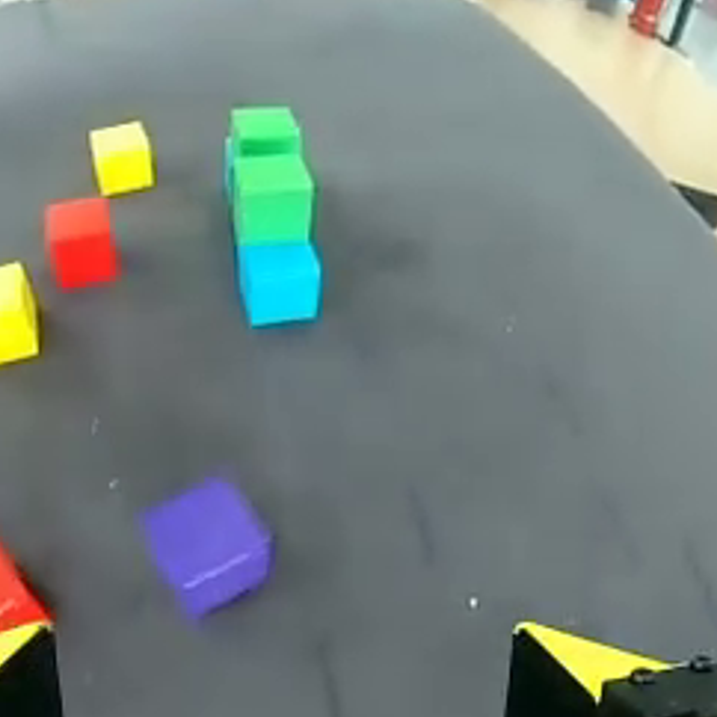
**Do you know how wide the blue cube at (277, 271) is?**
3.4 cm

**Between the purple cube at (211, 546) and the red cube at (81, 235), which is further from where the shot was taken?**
The red cube

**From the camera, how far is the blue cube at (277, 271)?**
25.9 cm

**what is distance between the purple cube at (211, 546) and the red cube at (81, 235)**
16.6 cm

